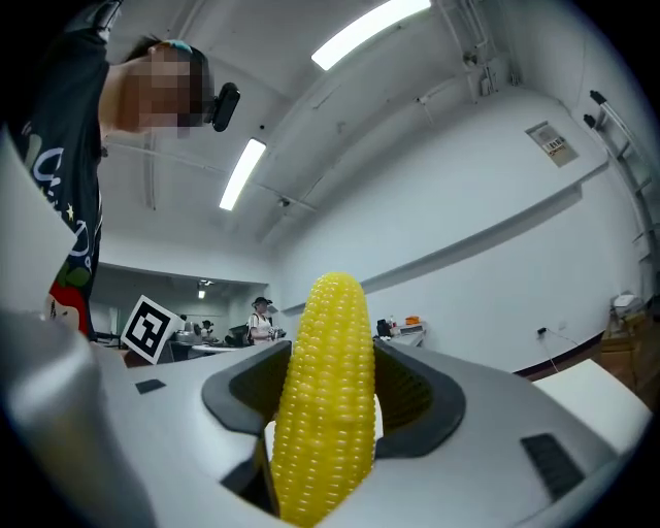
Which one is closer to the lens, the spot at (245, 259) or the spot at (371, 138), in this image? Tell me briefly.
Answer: Pretty sure it's the spot at (371, 138).
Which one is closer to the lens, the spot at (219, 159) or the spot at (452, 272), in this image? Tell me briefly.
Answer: Pretty sure it's the spot at (452, 272).
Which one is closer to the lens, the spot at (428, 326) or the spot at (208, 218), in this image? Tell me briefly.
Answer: Pretty sure it's the spot at (428, 326).
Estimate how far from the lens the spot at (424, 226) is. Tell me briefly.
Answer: 1.49 metres from the camera.
